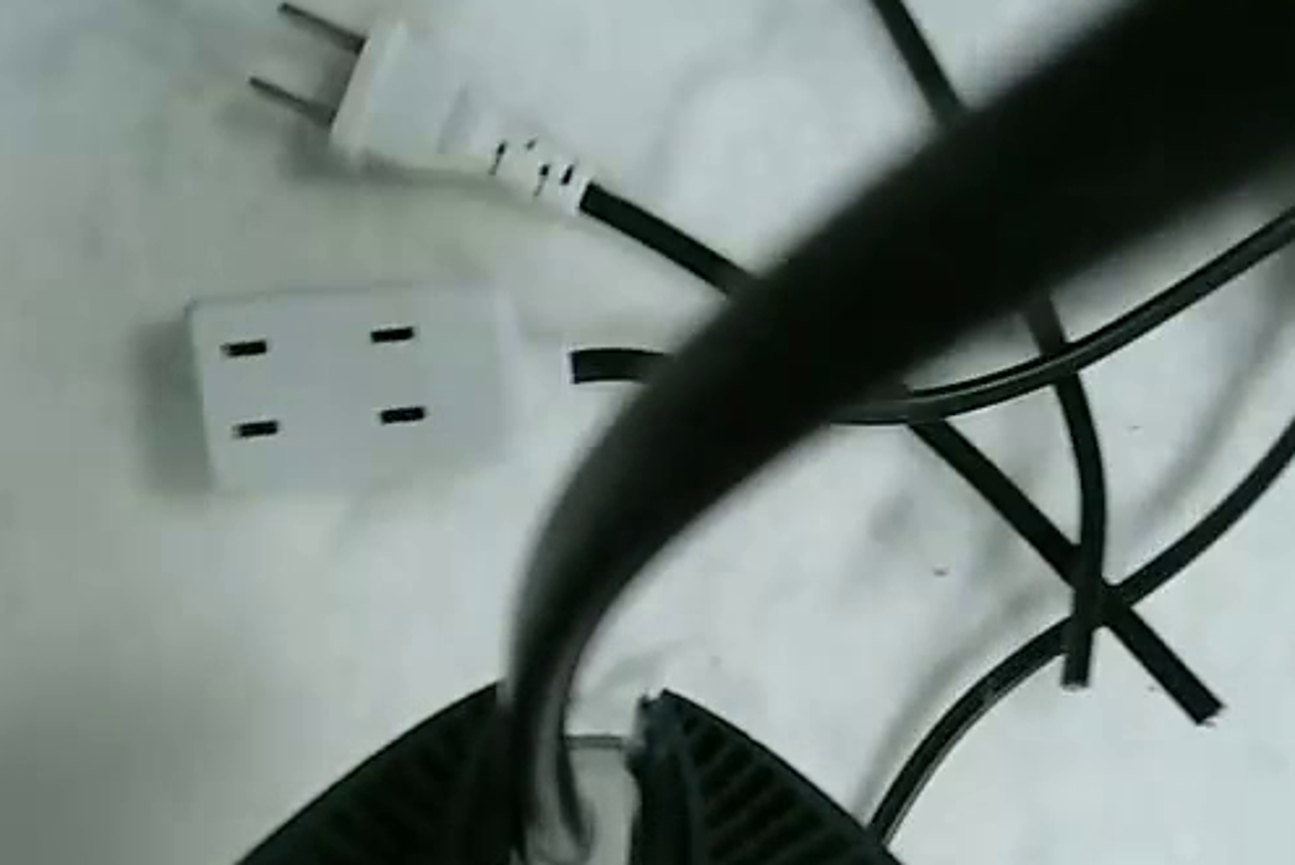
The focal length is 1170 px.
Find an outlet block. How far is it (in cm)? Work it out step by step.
Location: (348, 390)
Edges: (196, 400), (514, 381)
Span in the image = sqrt((514 - 196)**2 + (400 - 381)**2) = 319 px
True span ~ 4.9 cm
Depth = focal length * true span / span in the image = 1170 * 4.9 / 319 = 18.0 cm
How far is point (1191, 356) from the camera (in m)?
0.20
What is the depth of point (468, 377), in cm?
19.2
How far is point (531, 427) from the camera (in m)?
0.19
